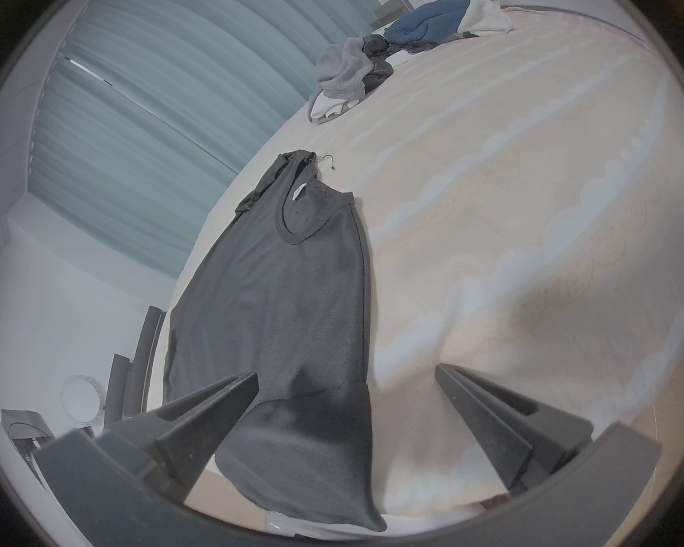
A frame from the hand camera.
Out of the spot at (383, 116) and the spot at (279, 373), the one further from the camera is the spot at (383, 116).
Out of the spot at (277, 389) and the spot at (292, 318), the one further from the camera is the spot at (292, 318).
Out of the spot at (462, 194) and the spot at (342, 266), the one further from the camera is the spot at (342, 266).
